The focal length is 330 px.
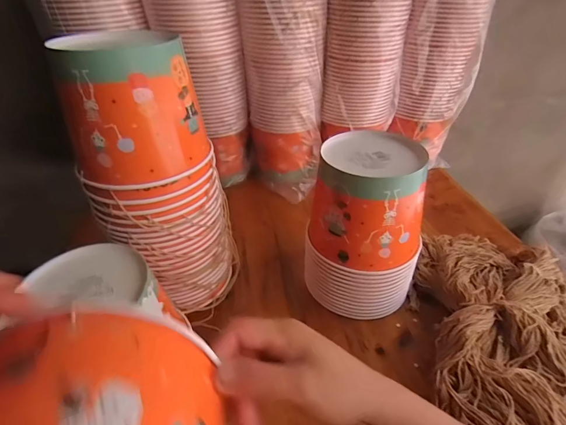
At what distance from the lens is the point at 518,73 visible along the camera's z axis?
91.0 cm

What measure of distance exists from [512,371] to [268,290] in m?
0.328

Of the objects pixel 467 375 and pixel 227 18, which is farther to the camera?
pixel 227 18

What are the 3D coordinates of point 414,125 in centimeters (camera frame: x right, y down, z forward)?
(30.2, -20.1, 75.0)

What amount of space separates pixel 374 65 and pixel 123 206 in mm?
522

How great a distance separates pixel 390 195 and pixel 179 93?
25.8 cm

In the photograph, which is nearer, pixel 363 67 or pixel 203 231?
pixel 203 231

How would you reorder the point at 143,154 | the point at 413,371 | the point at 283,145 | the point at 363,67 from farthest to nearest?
the point at 283,145, the point at 363,67, the point at 413,371, the point at 143,154

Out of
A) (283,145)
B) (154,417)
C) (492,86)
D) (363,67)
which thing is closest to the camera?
(154,417)

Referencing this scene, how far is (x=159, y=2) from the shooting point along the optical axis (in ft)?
1.856

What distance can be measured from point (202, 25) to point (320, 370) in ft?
1.864

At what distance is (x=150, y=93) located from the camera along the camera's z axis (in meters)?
0.326

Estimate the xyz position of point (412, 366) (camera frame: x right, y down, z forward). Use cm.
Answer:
(16.6, 19.9, 42.0)

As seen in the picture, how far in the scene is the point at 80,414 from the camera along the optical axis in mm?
138

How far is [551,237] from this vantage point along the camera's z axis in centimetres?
103.7

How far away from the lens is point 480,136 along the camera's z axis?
105.7 cm

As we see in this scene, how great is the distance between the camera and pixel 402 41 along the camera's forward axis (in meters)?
0.642

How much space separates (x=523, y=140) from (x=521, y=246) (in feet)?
2.029

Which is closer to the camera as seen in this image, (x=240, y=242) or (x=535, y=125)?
(x=240, y=242)

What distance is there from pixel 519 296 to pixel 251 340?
0.393m

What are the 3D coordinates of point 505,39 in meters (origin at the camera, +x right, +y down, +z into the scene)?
(0.606, -0.471, 0.891)

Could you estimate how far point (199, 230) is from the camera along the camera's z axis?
17.08 inches

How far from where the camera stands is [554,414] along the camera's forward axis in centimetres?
32.5
